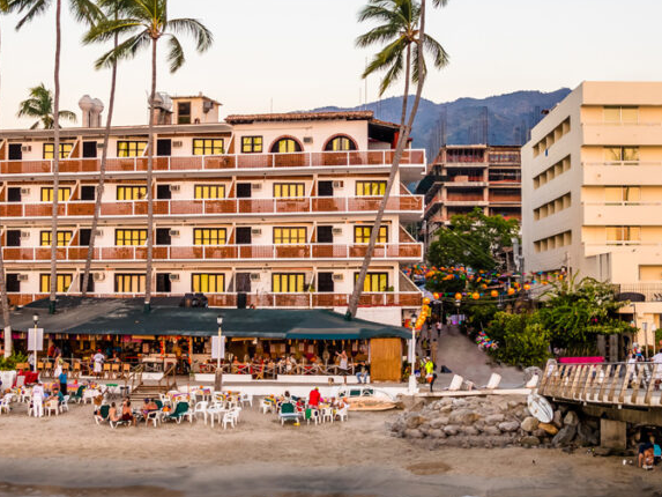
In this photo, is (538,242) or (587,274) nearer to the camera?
(587,274)

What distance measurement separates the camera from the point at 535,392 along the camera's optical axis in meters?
29.6

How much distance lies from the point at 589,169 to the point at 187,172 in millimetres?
22068

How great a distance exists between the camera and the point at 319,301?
143 feet

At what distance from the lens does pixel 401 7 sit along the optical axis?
136ft

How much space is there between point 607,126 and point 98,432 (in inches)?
1318

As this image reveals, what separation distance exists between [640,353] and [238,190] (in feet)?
68.0

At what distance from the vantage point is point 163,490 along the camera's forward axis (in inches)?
930

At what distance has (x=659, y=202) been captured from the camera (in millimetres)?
50887

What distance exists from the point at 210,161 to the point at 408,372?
49.3ft

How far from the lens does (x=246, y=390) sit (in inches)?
1366

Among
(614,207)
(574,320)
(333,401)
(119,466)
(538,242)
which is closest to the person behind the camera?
(119,466)

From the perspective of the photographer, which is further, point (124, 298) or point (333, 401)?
point (124, 298)

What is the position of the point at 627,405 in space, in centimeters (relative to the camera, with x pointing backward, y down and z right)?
(-2394, 409, 777)

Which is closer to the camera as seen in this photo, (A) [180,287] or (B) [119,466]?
(B) [119,466]

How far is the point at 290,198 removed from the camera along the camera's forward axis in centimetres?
4495

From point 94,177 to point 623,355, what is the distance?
94.0ft

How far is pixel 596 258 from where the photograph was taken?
50.1m

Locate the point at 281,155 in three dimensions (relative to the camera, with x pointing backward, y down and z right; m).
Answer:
(-44.90, -4.54, -2.41)

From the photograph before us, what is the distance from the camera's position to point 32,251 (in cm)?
4807

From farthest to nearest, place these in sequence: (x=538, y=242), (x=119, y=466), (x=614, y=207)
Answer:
(x=538, y=242)
(x=614, y=207)
(x=119, y=466)

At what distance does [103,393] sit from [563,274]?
96.8ft

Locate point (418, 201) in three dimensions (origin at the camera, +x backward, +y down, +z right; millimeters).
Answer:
(-43387, -2218, 4163)
